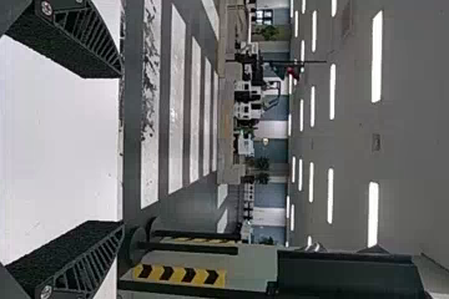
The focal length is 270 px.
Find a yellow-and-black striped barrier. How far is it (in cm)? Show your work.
Location: (150, 273)
Edge pixels: (133, 272), (224, 279)
Apparent size = √((224 - 133)² + (279 - 272)²) = 91 px
True size ≈ 76.2 cm
Depth = focal length · true size / apparent size = 270 · 76.2 / 91 = 226.1 cm
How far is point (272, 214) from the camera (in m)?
12.286
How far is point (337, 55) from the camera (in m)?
5.880
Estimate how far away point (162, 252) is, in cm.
250.1
